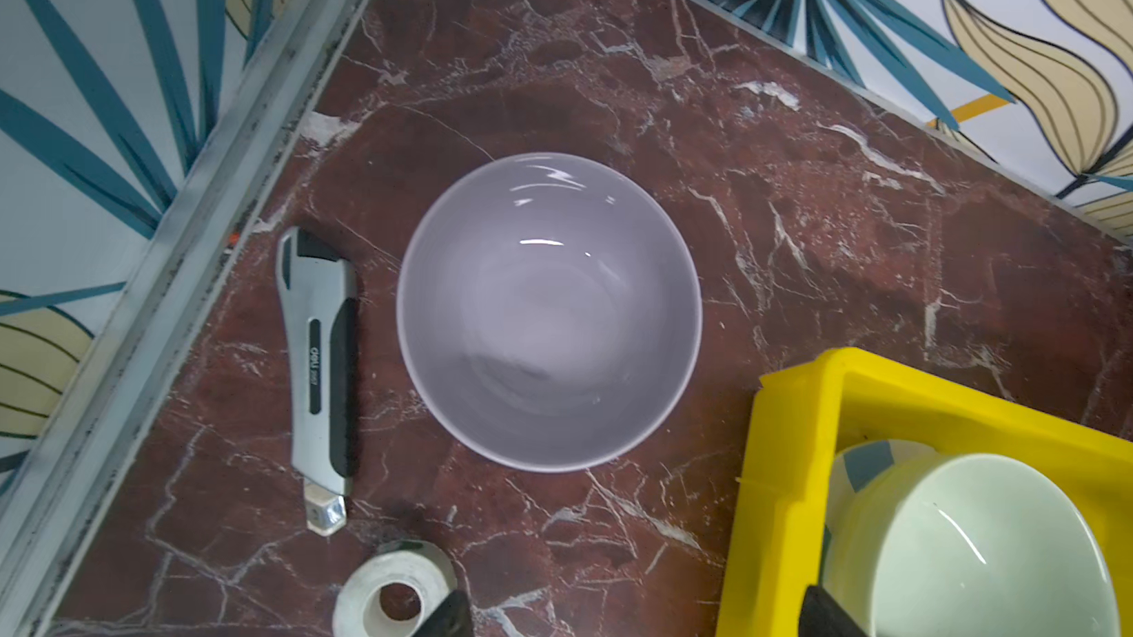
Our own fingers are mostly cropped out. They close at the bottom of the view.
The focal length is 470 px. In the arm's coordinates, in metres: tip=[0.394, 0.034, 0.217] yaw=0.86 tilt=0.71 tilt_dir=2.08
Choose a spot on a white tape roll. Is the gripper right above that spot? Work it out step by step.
White tape roll: pixel (390, 605)
Spot straight below the gripper: (536, 499)
Gap right in the picture ~ -0.077 m
Gap up in the picture ~ -0.050 m
Picture right, in the arm's axes = (cos(yaw), sin(yaw)) = (cos(0.86), sin(0.86)) = (0.652, 0.758)
Picture up, in the arm's axes = (-sin(yaw), cos(yaw)) = (-0.758, 0.652)
Move = gap right * picture right + gap up * picture up = -0.077 * (0.652, 0.758) + (-0.050) * (-0.758, 0.652) = (-0.012, -0.091) m
New position = tip + move = (0.394, 0.034) + (-0.012, -0.091) = (0.382, -0.057) m
Distance to move = sqrt((-0.012)**2 + (-0.091)**2) = 0.092 m
Lined up (within 0.02 m)? 0.092 >= 0.02, so no
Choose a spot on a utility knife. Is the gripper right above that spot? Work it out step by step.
Utility knife: pixel (318, 362)
Spot straight below the gripper: (536, 499)
Gap right in the picture ~ -0.119 m
Gap up in the picture ~ 0.073 m
Picture right, in the arm's axes = (cos(yaw), sin(yaw)) = (cos(0.86), sin(0.86)) = (0.652, 0.758)
Picture up, in the arm's axes = (-sin(yaw), cos(yaw)) = (-0.758, 0.652)
Move = gap right * picture right + gap up * picture up = -0.119 * (0.652, 0.758) + 0.073 * (-0.758, 0.652) = (-0.133, -0.043) m
New position = tip + move = (0.394, 0.034) + (-0.133, -0.043) = (0.261, -0.009) m
Distance to move = sqrt((-0.133)**2 + (-0.043)**2) = 0.140 m
Lined up (within 0.02 m)? 0.140 >= 0.02, so no
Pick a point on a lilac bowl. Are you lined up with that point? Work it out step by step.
Lilac bowl: pixel (547, 312)
Spot straight below the gripper: (536, 499)
Gap right in the picture ~ 0.004 m
Gap up in the picture ~ 0.109 m
Picture right, in the arm's axes = (cos(yaw), sin(yaw)) = (cos(0.86), sin(0.86)) = (0.652, 0.758)
Picture up, in the arm's axes = (-sin(yaw), cos(yaw)) = (-0.758, 0.652)
Move = gap right * picture right + gap up * picture up = 0.004 * (0.652, 0.758) + 0.109 * (-0.758, 0.652) = (-0.080, 0.074) m
New position = tip + move = (0.394, 0.034) + (-0.080, 0.074) = (0.314, 0.108) m
Distance to move = sqrt((-0.080)**2 + 0.074**2) = 0.109 m
Lined up (within 0.02 m)? 0.109 >= 0.02, so no
